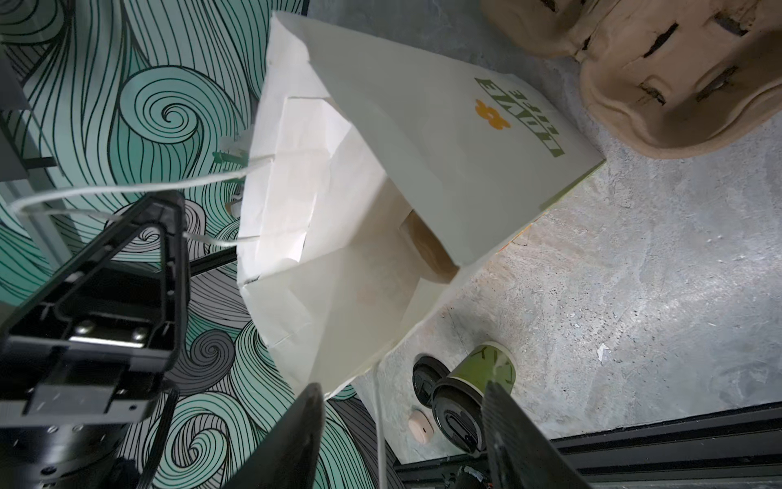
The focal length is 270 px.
Is the white picture bag near (381, 127) or the brown pulp carrier near (655, 63) located closer to the gripper's fingertips? -> the white picture bag
Assume the gripper stays where it is. Does the low black lid near (425, 377) need to move right to align with it? Yes or no? -> no
Depth from the camera, the low black lid near (425, 377) as reference: is the brown pulp carrier near (655, 63) closer or farther? -> closer
Which direction in the image, down or up, should the white picture bag near (381, 127) be moved toward the low black lid near (425, 377)? -> down
